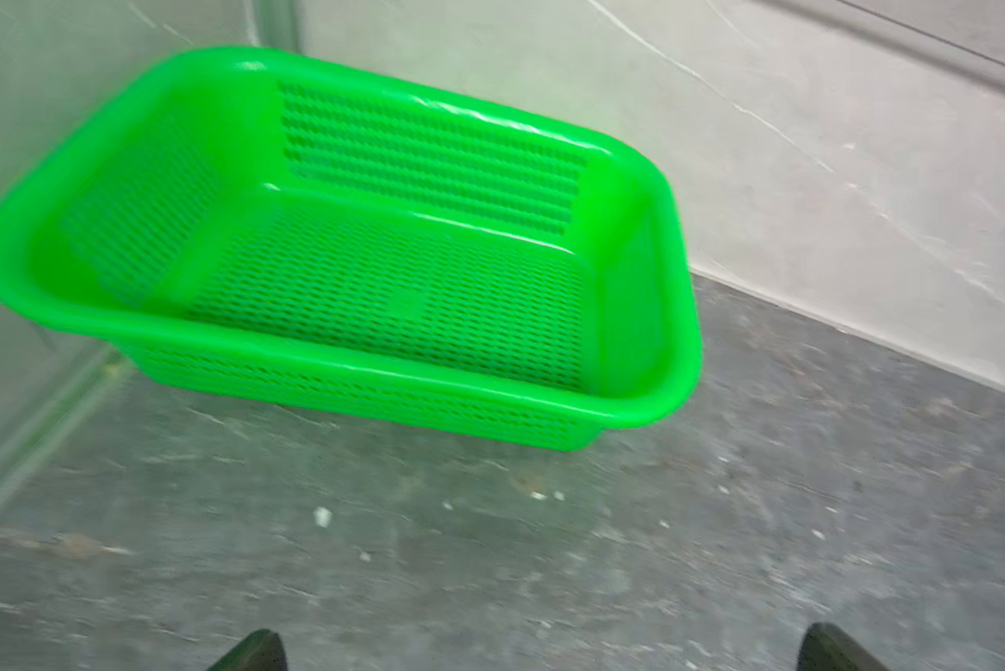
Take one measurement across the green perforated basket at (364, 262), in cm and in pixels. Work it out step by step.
Real size ≈ 37.1 cm
Edge pixels: (17, 184), (693, 296)
Size in the image = √((693 − 17)² + (296 − 184)²) = 685 px
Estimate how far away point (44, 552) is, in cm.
26.0
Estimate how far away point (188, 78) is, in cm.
35.3
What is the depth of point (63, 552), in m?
0.262
